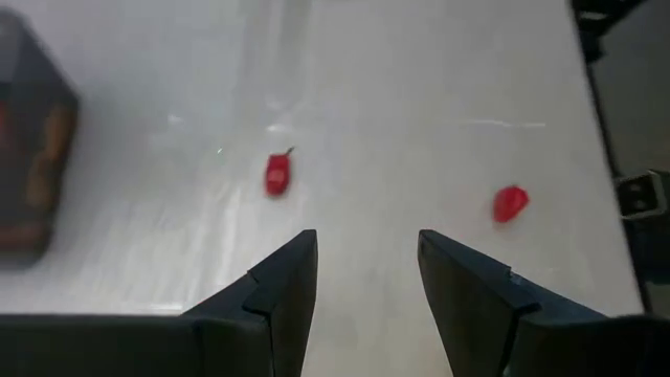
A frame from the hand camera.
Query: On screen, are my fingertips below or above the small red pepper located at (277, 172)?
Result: The fingertips appear below the small red pepper located at (277, 172) in the image.
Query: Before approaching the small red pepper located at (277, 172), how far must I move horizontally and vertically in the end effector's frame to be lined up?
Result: The in-plane displacement from the gripper axis to the small red pepper located at (277, 172) amounts to 6.4 centimetres to the left and 3.2 centimetres down.
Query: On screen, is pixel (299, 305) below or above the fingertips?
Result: Pixel (299, 305) appears below the fingertips in the picture.
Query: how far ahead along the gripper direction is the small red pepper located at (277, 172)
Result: The approach depth from the fingertips to the small red pepper located at (277, 172) is about 19.4 centimetres.
